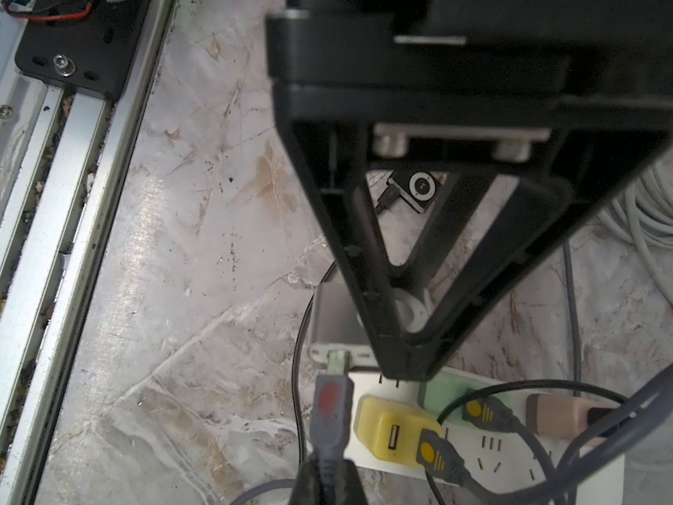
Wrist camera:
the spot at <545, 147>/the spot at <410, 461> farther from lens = spot at <410, 461>
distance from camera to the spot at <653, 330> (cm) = 34.0
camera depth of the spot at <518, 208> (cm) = 8.5
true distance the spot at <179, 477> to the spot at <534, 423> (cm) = 24.9
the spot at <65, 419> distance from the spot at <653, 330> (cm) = 48.8
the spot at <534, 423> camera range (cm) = 25.3
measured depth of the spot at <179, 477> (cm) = 23.7
